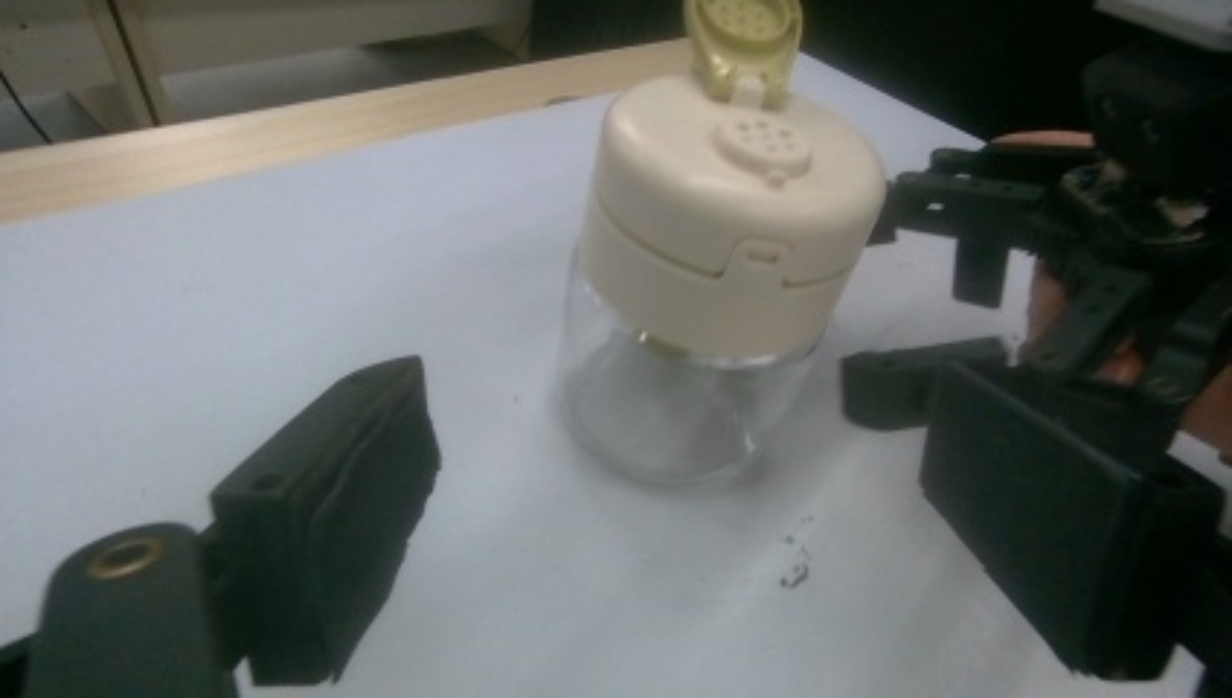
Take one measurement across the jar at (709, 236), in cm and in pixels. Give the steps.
Actual size: about 14.2 cm
Opposite edges: (606, 459), (798, 45)
Size in pixels = sqrt((798 - 606)^2 + (459 - 45)^2) = 456 px
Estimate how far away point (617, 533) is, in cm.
20.5
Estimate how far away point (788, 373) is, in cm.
19.1
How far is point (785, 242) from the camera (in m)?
0.148
